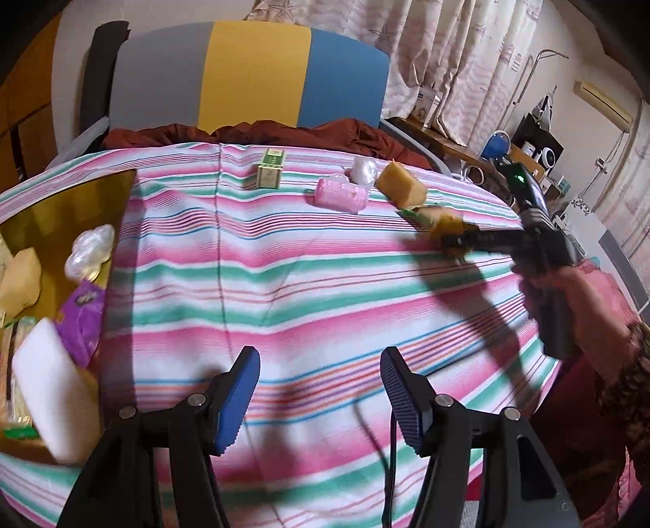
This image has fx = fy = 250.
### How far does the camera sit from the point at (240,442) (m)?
Close to 0.125 m.

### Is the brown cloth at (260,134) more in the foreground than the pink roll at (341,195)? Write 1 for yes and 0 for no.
0

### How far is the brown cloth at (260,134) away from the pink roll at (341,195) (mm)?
Looks like 254 mm.

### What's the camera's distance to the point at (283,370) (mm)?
Approximately 170 mm.

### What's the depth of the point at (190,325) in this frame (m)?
Somewhere near 0.162 m.

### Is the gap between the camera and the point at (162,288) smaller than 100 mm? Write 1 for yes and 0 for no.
0

